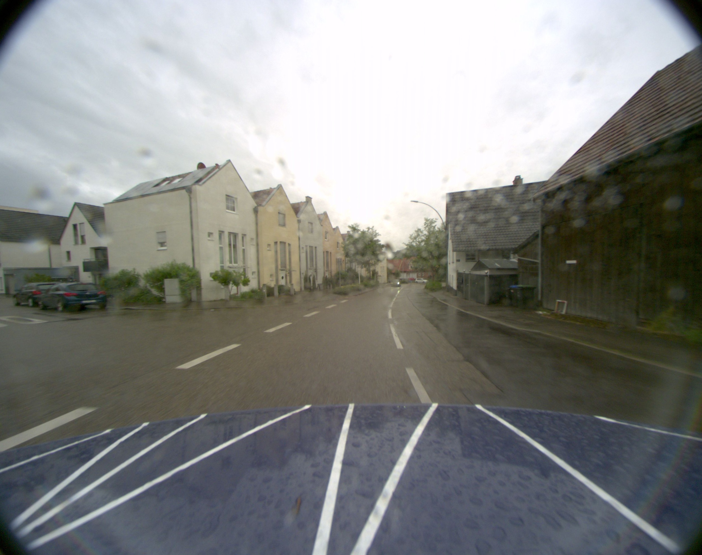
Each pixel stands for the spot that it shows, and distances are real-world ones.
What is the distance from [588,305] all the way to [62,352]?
15706 millimetres

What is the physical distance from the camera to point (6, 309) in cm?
1443

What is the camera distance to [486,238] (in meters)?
18.8

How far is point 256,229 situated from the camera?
20690 millimetres

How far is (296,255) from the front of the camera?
82.5ft

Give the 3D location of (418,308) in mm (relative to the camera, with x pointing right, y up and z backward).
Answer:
(3708, -1597, -13844)

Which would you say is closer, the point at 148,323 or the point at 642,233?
the point at 642,233

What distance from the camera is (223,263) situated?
1780 centimetres

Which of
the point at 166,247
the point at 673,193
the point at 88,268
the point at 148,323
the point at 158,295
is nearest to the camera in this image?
the point at 673,193

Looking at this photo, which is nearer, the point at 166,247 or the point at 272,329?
the point at 272,329

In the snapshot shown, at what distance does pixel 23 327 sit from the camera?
9.33 metres

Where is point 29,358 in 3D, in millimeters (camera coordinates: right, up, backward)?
(-7471, -1813, -5700)

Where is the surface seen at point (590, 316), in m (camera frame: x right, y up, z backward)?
(8.12, -1.22, -8.40)

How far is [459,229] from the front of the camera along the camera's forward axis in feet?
66.5

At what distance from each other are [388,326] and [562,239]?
25.3 ft

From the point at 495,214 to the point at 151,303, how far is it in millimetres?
25369

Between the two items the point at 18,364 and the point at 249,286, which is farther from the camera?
the point at 249,286

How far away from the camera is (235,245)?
20.6 m

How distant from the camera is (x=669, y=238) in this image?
6102 mm

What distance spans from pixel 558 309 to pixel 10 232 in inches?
1952

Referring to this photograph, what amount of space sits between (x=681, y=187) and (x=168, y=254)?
76.3 feet

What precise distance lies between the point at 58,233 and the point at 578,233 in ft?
164

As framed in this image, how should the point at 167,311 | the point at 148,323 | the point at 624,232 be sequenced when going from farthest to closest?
the point at 167,311 > the point at 148,323 > the point at 624,232
